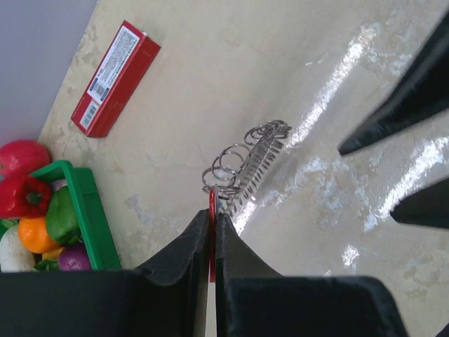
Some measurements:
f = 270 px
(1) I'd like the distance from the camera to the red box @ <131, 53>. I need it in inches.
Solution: 16.1 inches.
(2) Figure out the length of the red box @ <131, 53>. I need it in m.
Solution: 0.183 metres.
